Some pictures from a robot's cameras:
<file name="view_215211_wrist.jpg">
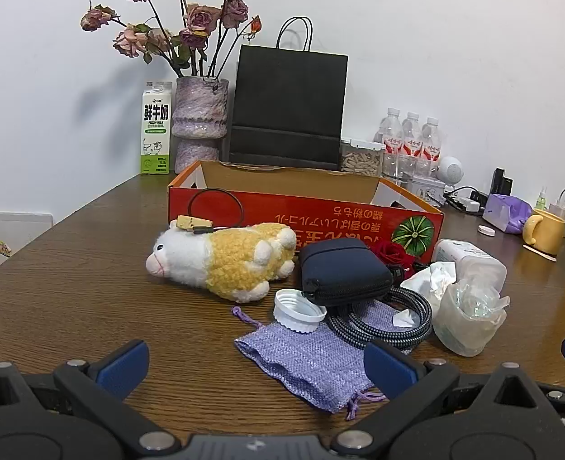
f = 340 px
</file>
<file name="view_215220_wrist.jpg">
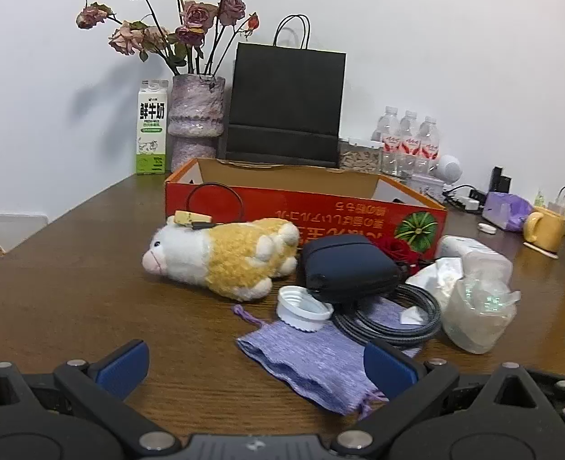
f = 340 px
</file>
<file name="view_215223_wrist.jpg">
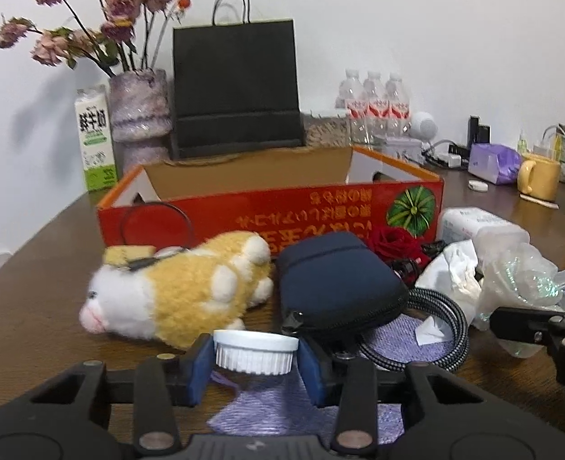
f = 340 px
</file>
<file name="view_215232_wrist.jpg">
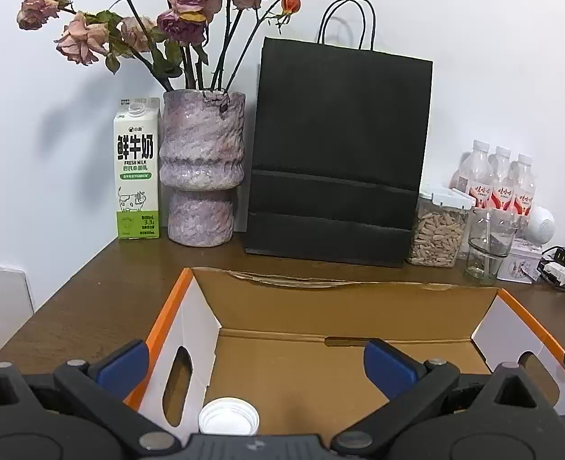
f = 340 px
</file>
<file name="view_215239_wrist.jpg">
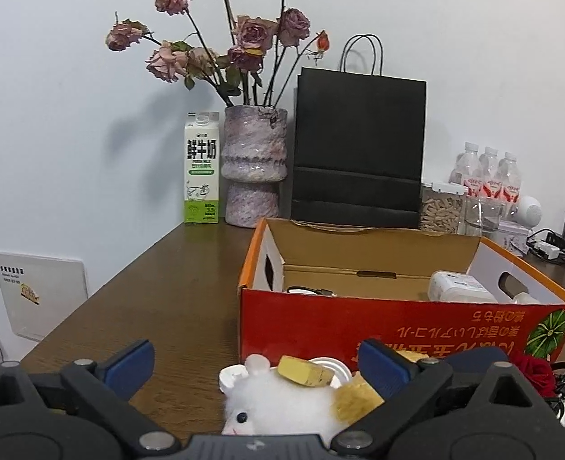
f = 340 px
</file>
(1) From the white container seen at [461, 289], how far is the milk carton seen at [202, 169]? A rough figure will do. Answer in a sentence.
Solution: In the real scene, the white container seen at [461, 289] and the milk carton seen at [202, 169] are separated by 529 millimetres, point to point.
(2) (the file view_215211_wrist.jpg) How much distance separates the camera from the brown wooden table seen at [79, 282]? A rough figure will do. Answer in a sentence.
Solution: The range from the camera to the brown wooden table seen at [79, 282] is 279 millimetres.
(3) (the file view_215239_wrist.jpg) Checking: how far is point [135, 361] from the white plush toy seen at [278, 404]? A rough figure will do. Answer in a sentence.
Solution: Point [135, 361] and the white plush toy seen at [278, 404] sit about 81 millimetres from each other.
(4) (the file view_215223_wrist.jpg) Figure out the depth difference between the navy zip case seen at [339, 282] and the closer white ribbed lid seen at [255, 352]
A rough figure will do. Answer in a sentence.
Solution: Taking the white ribbed lid seen at [255, 352] as the reference, the navy zip case seen at [339, 282] is farther away by 51 millimetres.
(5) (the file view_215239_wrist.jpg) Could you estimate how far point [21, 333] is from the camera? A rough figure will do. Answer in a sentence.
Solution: The range from the camera to point [21, 333] is 930 millimetres.
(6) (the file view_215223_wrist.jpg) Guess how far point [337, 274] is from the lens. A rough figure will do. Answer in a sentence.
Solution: The distance from the camera to point [337, 274] is 199 millimetres.
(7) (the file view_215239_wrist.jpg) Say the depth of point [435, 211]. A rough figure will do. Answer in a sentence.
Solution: The distance between the camera and point [435, 211] comes out to 651 millimetres.
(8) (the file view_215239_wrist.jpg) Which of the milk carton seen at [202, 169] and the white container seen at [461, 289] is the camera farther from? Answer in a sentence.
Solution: Given the milk carton seen at [202, 169] and the white container seen at [461, 289], the farther one from the lens is the milk carton.
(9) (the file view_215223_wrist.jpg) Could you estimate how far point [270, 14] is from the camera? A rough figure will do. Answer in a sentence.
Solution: The picture puts point [270, 14] at a depth of 696 millimetres.
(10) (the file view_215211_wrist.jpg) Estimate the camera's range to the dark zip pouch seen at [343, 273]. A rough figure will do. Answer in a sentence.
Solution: The depth of the dark zip pouch seen at [343, 273] is 255 millimetres.
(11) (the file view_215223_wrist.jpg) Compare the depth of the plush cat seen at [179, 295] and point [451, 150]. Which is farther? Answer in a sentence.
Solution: Out of the plush cat seen at [179, 295] and point [451, 150], the one further from the camera is point [451, 150].
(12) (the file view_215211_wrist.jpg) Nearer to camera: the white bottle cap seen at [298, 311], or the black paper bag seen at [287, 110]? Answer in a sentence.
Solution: Checking the white bottle cap seen at [298, 311] against the black paper bag seen at [287, 110], the one with less depth is the white bottle cap.
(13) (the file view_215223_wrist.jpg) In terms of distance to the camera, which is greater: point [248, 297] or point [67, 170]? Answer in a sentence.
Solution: As for point [248, 297] and point [67, 170], the farther away is point [67, 170].
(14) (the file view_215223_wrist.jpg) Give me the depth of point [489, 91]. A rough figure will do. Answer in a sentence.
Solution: Relative to the camera, point [489, 91] sits at a depth of 854 millimetres.
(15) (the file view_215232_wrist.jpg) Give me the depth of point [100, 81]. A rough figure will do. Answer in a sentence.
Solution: The z-distance from the camera to point [100, 81] is 539 millimetres.
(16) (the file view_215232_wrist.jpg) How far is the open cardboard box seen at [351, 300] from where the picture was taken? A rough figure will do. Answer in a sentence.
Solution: From where the picture was taken, the open cardboard box seen at [351, 300] is about 309 millimetres away.
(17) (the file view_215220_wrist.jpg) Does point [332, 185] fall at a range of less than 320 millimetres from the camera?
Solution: nope
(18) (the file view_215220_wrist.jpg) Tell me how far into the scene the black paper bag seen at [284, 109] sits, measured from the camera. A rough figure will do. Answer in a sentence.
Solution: Along the camera's viewing axis, the black paper bag seen at [284, 109] is 742 millimetres out.
